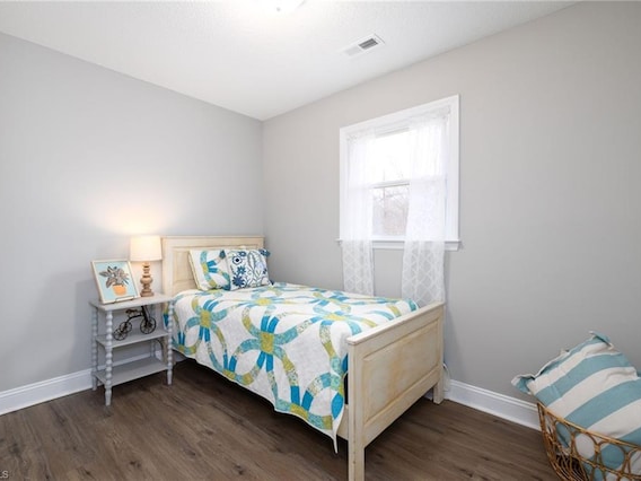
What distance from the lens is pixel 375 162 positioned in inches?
111

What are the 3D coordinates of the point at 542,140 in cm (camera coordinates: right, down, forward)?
(139, -63, 199)

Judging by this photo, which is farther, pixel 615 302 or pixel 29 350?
pixel 29 350

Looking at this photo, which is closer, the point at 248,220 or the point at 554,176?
the point at 554,176

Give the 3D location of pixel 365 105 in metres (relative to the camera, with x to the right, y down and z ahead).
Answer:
(0.40, -1.21, 2.85)

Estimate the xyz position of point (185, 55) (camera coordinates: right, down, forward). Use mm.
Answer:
(-1039, -1421, 2451)

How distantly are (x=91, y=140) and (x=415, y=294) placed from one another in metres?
2.86

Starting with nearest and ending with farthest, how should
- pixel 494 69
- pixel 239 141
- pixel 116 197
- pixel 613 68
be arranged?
pixel 613 68 → pixel 494 69 → pixel 116 197 → pixel 239 141

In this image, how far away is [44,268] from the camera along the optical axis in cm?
234

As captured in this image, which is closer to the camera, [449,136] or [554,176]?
[554,176]

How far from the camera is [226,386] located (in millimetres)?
2532

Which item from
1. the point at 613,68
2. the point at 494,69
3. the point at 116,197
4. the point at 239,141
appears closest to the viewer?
the point at 613,68

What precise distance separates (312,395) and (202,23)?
7.80ft

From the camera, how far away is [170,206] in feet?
9.99

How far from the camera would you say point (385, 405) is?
1721mm

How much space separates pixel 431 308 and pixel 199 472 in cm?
164

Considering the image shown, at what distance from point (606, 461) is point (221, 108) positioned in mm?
3875

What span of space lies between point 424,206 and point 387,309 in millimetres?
872

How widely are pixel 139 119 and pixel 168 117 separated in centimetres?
27

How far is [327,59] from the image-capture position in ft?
8.18

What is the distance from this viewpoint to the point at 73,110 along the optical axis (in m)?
2.48

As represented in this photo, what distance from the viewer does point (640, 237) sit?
5.58ft

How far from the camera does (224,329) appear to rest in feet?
7.40
